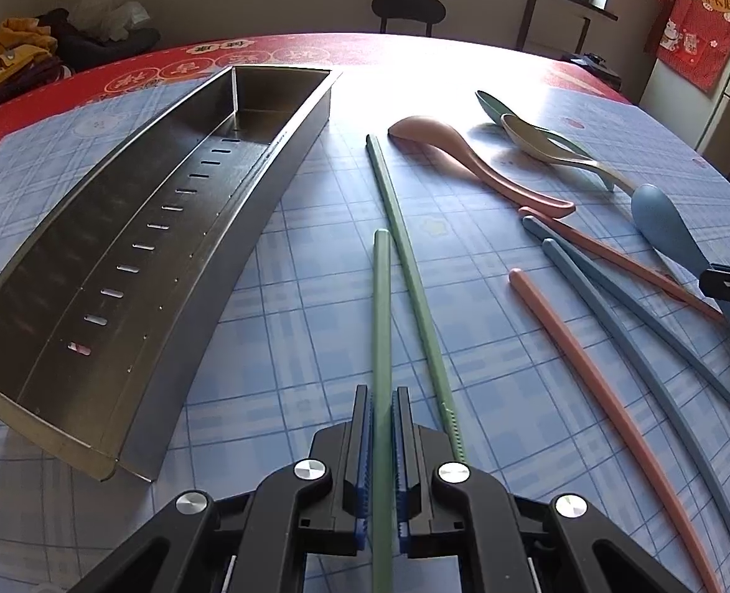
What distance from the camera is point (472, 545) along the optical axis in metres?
0.057

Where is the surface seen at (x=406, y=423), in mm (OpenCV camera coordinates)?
(11, 34, 98)

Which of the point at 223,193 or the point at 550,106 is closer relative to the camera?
the point at 223,193

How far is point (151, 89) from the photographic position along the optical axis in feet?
1.052

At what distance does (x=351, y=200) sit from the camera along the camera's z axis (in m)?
0.207

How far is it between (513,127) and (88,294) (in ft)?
1.006

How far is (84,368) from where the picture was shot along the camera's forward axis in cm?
12.5

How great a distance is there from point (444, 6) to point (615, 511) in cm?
150.1

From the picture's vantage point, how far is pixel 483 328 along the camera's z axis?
158 millimetres

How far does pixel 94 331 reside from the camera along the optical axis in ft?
0.450

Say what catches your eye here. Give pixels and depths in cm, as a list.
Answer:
- green chopstick (382,320): 15.5 cm
- steel utensil tray (134,258): 16.6 cm

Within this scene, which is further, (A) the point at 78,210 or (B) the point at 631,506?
(A) the point at 78,210

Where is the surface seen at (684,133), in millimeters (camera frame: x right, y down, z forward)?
(1461, -762, 1184)

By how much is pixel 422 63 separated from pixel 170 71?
0.315m

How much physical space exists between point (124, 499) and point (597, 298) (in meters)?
0.222

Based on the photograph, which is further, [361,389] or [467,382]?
[467,382]

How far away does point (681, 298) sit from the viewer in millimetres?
184

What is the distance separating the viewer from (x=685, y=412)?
5.24 inches
